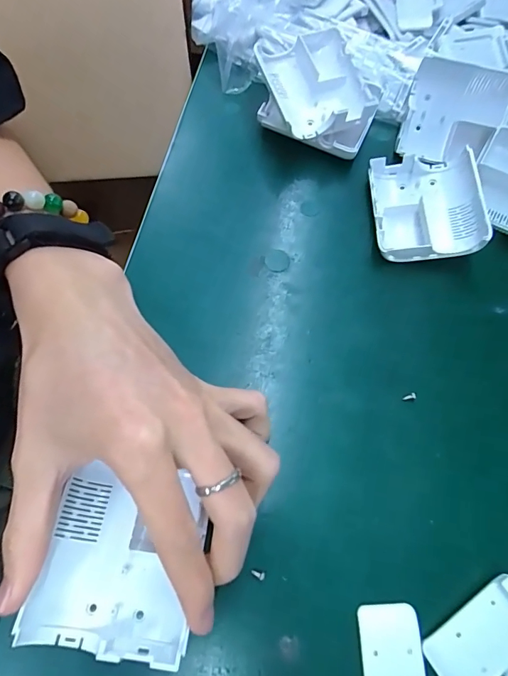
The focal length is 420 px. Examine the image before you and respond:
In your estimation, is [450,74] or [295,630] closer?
[295,630]

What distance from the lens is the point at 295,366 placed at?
0.254 m

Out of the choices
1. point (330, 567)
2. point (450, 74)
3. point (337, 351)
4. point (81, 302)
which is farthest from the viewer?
point (450, 74)

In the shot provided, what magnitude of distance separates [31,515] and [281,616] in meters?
0.124

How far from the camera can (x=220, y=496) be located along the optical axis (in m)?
0.172

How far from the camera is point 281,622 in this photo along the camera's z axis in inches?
8.09

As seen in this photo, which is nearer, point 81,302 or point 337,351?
point 81,302

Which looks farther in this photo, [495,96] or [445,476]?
[495,96]

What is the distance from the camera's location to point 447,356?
0.856 feet

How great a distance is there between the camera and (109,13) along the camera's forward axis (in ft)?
1.194

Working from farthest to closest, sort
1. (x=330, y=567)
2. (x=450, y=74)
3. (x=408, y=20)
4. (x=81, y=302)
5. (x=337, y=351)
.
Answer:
(x=408, y=20), (x=450, y=74), (x=337, y=351), (x=330, y=567), (x=81, y=302)

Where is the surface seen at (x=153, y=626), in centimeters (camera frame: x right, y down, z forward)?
(-4.4, 12.6, 19.0)

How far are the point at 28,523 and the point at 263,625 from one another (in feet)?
0.385

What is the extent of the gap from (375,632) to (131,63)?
1.515ft

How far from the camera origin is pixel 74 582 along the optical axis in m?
0.195

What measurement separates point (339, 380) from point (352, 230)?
11.3cm

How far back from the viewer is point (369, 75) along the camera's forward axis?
1.068 feet

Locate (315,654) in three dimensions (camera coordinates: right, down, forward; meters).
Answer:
(0.028, 0.147, 0.201)

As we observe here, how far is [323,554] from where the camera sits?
0.218 m

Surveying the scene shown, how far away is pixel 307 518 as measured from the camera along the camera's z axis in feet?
0.739

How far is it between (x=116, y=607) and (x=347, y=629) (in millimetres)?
107

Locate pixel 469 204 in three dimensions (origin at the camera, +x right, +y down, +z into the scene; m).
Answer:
(0.147, -0.091, 0.283)

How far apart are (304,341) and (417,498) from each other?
107 mm
